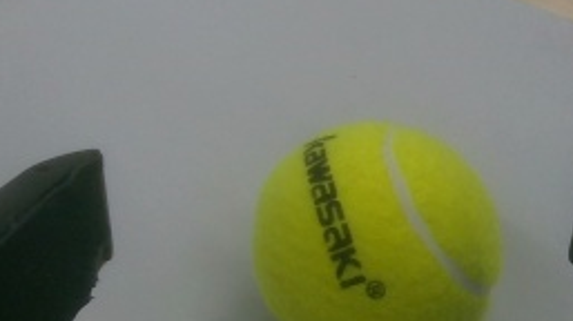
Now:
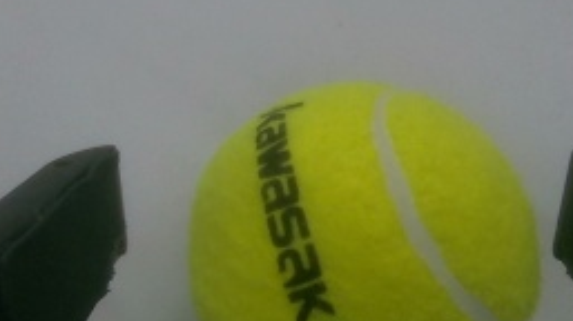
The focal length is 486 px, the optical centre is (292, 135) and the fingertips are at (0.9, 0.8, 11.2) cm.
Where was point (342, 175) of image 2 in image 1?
[364, 180]
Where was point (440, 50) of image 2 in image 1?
[439, 98]
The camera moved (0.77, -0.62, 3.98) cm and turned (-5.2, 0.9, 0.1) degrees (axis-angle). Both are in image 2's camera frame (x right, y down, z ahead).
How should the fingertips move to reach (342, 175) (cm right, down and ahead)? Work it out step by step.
In image 1: (364, 180)
Lens distortion: small
Without the rotation = (364, 180) rotated by (5.2, -0.9, -0.1) degrees = (356, 136)
Parallax in y = 136 − 175 = -39 px
Pixels from centre = 136 − 135 = 1 px
Depth = (focal length × move down − pixels from centre × move ahead) / parallax = (486 × (-0.62) − 1 × 3.98) / (-39) = (-301.32 − 3.98) / (-39) = -305.3 / (-39) = 7.8 cm
Right of the camera = (x − centre x) × depth / focal length = (342 − 292) × 7.8 / 486 = 0.8 cm
Down from the camera = (y − centre y) × depth / focal length = (175 − 135) × 7.8 / 486 = 0.6 cm
From the fingertips = (right, down, depth) − fingertips = (0.8, 0.6, 7.8) − (0.9, 0.8, 11.2) = (-0.1, -0.2, -3.4) cm
Would the fingertips close on that exact spot? maybe
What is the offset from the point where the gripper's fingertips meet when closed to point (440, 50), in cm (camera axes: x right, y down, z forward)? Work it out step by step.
In image 1: (439, 98)
Lens distortion: small
Without the rotation = (439, 98) rotated by (5.2, -0.9, -0.1) degrees = (432, 53)
Parallax in x = 432 − 440 = -8 px, too small to triangulate
Depth by eye ≈ 18.9 cm
Right of the camera = (x − centre x) × depth / focal length = (440 − 292) × 18.9 / 486 = 5.8 cm
Down from the camera = (y − centre y) × depth / focal length = (50 − 135) × 18.9 / 486 = -3.3 cm
From the fingertips = (right, down, depth) − fingertips = (5.8, -3.3, 18.9) − (0.9, 0.8, 11.2) = (4.9, -4.1, 7.7) cm
Would the fingertips close on that exact spot? no
